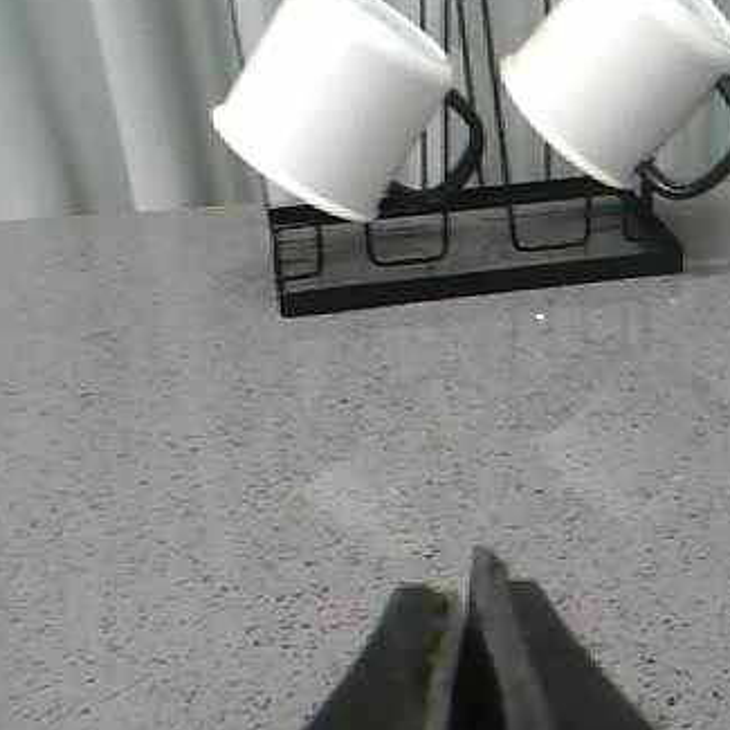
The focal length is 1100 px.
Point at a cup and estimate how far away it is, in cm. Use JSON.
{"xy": [347, 81], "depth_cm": 49.7}
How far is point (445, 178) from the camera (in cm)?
57.6
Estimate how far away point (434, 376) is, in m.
0.527
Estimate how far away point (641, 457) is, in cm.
46.0
